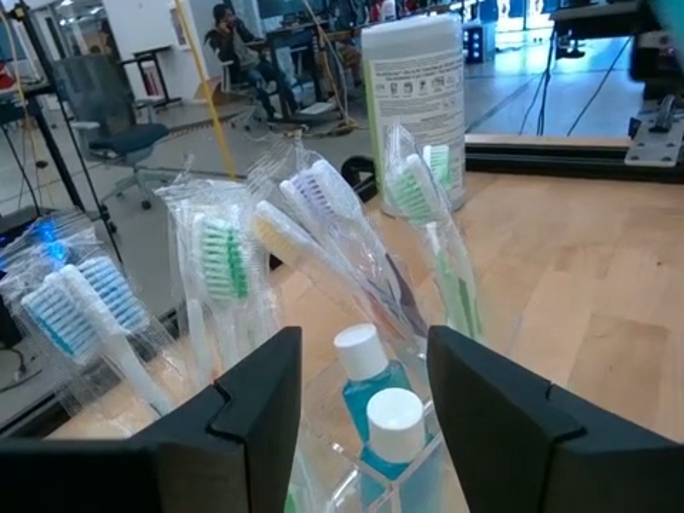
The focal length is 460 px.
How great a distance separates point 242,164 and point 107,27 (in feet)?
10.58

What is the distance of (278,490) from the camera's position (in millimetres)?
77

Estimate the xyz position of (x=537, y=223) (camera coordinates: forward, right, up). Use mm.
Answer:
(506, 210, 36)

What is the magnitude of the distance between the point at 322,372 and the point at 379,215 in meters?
0.29

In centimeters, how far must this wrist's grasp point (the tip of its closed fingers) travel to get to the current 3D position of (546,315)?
30.2

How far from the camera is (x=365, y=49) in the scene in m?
0.49

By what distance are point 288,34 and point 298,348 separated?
4.83 metres

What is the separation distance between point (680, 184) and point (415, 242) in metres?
0.31

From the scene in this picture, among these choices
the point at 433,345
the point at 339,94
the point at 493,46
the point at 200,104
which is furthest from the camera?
the point at 200,104

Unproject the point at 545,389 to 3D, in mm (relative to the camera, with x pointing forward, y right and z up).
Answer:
(73, 32, -21)

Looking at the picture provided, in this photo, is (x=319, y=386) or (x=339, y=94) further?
(x=339, y=94)

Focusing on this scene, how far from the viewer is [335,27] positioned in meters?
4.44

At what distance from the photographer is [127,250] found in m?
2.71

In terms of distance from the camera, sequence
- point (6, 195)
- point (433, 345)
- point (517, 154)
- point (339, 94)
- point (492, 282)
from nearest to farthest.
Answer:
1. point (433, 345)
2. point (492, 282)
3. point (517, 154)
4. point (6, 195)
5. point (339, 94)

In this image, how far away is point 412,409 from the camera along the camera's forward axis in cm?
18.0

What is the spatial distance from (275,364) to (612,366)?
304 millimetres

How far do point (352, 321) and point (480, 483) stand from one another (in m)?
0.32

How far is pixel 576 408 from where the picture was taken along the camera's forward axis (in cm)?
6.8

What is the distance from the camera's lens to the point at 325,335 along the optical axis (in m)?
0.39

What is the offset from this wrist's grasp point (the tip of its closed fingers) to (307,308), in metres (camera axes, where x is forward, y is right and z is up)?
(0.315, -0.038, -0.028)

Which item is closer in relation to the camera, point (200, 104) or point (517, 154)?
point (517, 154)

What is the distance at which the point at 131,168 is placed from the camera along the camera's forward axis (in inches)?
151.00

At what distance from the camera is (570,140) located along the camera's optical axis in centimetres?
68.0

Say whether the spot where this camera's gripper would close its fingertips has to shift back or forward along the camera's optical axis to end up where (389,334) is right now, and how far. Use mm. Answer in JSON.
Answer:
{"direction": "forward", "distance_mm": 124}

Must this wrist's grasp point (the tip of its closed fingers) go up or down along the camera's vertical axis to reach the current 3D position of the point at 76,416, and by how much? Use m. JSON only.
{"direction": "down", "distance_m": 0.101}

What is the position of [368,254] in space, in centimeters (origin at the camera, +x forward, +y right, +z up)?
(22.3, 1.2, 0.1)

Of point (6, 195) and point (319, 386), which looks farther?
point (6, 195)
